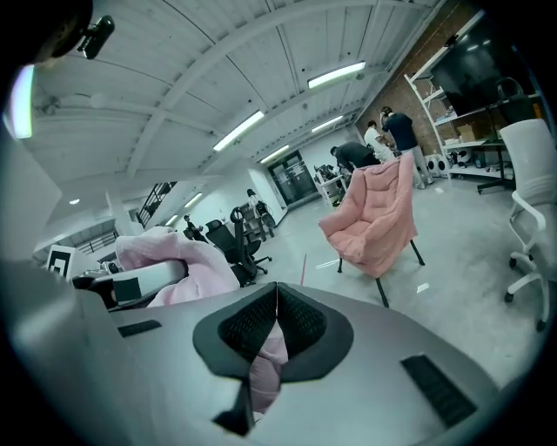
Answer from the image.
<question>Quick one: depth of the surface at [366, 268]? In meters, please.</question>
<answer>approx. 0.734 m</answer>
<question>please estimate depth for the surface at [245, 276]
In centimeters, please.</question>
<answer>approx. 133.6 cm</answer>
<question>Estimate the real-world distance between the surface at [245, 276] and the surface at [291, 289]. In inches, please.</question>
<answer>approx. 55.5 in</answer>
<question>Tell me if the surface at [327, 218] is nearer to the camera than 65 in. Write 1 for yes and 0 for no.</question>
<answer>1</answer>
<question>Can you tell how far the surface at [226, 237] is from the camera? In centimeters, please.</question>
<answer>approx. 232.2 cm</answer>
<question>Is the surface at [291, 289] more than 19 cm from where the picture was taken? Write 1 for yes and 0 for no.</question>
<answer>0</answer>
